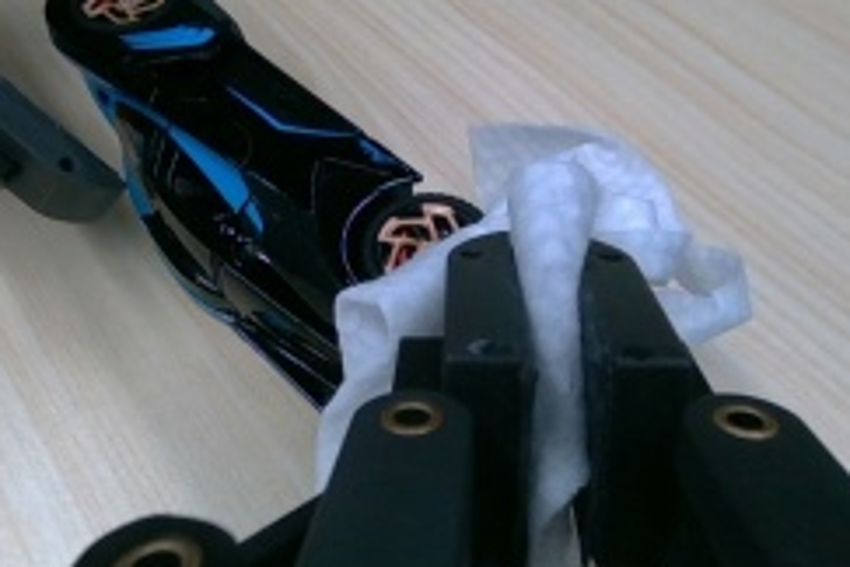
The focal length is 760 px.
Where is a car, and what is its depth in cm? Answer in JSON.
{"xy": [285, 211], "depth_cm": 13.8}
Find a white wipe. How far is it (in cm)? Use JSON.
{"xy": [575, 190], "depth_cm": 11.5}
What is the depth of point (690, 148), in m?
0.22
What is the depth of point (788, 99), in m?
0.23
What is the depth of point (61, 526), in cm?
15.6
